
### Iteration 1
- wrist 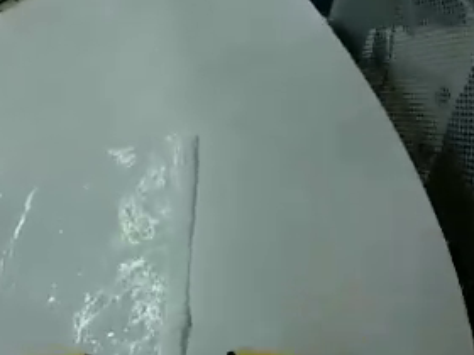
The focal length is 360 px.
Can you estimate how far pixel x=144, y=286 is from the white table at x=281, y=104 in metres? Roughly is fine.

0.16 meters

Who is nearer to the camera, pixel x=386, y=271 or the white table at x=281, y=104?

pixel x=386, y=271

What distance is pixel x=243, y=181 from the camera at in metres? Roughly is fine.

0.23 meters

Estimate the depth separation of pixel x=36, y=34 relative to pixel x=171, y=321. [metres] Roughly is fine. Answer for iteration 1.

0.31 meters


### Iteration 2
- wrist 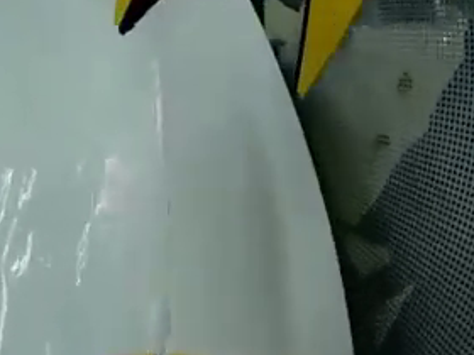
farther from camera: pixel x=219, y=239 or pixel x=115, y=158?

pixel x=115, y=158


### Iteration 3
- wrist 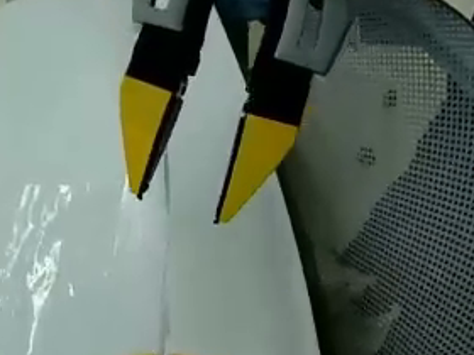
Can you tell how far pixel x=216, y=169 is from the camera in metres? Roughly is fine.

0.31 meters

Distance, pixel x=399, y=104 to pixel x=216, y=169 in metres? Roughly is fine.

0.16 meters

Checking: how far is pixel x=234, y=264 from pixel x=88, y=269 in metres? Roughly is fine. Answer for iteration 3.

0.12 meters

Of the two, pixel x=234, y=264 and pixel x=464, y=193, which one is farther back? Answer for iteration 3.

pixel x=234, y=264

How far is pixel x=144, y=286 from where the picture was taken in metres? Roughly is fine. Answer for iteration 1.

0.19 meters

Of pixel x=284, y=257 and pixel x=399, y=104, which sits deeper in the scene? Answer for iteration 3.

pixel x=284, y=257

